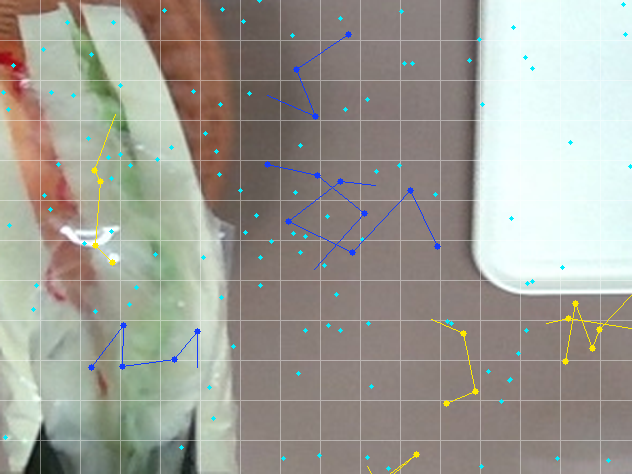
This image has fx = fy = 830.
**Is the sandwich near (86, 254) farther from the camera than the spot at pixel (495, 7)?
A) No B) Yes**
A

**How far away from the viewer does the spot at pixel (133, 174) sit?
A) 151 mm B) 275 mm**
A

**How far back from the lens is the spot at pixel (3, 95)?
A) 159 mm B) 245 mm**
A

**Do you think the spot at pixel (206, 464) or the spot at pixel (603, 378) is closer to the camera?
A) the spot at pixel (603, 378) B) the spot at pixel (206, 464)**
B

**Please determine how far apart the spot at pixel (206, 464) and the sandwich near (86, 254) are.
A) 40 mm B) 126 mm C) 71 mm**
A

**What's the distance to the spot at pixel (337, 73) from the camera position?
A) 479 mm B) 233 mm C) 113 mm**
A

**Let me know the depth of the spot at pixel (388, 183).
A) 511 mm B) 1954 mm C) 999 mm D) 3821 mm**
A

